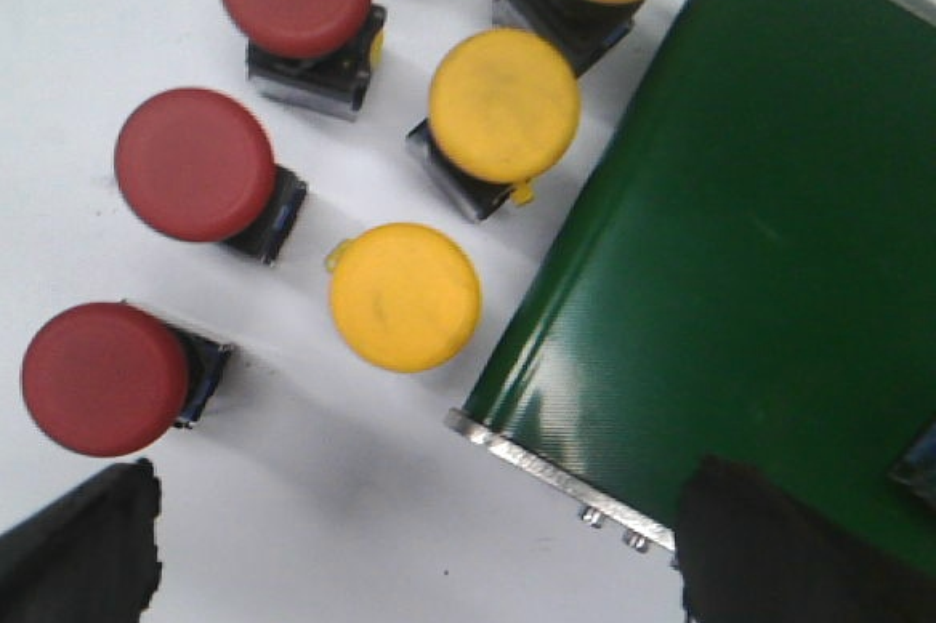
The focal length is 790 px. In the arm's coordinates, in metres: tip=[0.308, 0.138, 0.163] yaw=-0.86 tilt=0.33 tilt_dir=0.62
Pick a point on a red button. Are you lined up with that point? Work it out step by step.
Red button: pixel (193, 160)
Spot straight below the gripper: (396, 420)
Gap right in the picture ≈ -0.054 m
Gap up in the picture ≈ 0.071 m
Picture right, in the arm's axes = (cos(yaw), sin(yaw)) = (cos(-0.86), sin(-0.86)) = (0.652, -0.758)
Picture up, in the arm's axes = (-sin(yaw), cos(yaw)) = (0.758, 0.652)
Move = gap right · picture right + gap up · picture up = -0.054 · (0.652, -0.758) + 0.071 · (0.758, 0.652) = (0.019, 0.087) m
Target = tip + move = (0.308, 0.138) + (0.019, 0.087) = (0.327, 0.225) m
Length of the move = √(0.019² + 0.087²) = 0.089 m
Lined up (within 0.02 m)? 0.089 ≥ 0.02, so no
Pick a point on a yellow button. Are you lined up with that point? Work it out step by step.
Yellow button: pixel (504, 88)
Spot straight below the gripper: (396, 420)
Gap right in the picture ≈ 0.021 m
Gap up in the picture ≈ 0.093 m
Picture right, in the arm's axes = (cos(yaw), sin(yaw)) = (cos(-0.86), sin(-0.86)) = (0.652, -0.758)
Picture up, in the arm's axes = (-sin(yaw), cos(yaw)) = (0.758, 0.652)
Move = gap right · picture right + gap up · picture up = 0.021 · (0.652, -0.758) + 0.093 · (0.758, 0.652) = (0.084, 0.045) m
Target = tip + move = (0.308, 0.138) + (0.084, 0.045) = (0.392, 0.183) m
Length of the move = √(0.084² + 0.045²) = 0.095 m
Lined up (within 0.02 m)? 0.095 ≥ 0.02, so no
